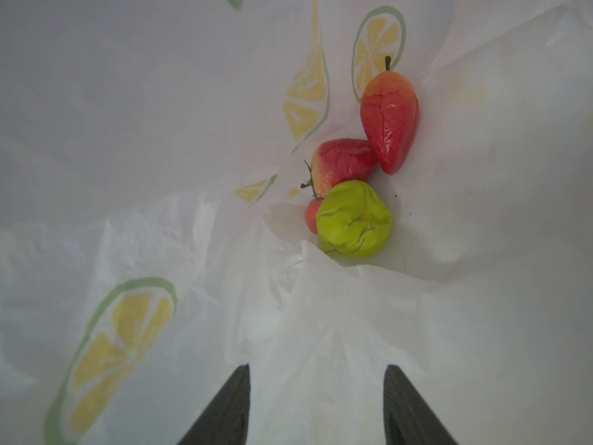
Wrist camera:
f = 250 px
In this photo, of the spot at pixel (388, 107) and the spot at pixel (559, 172), the one closer to the camera is the spot at pixel (559, 172).
In this photo, of the spot at pixel (570, 353) and the spot at pixel (437, 401), the one closer to the camera is the spot at pixel (570, 353).
distance from the spot at pixel (346, 226) to the spot at pixel (385, 217) is roughly 3.4 cm
Relative to the camera, the spot at pixel (346, 226) sits at a depth of 18.9 cm.
The estimated distance from the spot at pixel (388, 107) to the spot at pixel (570, 353) is 17.6 cm.
The distance of the spot at pixel (437, 342) from the spot at pixel (559, 172) is about 12.6 cm.
From where the picture was taken, the spot at pixel (385, 217) is about 19.8 cm away.
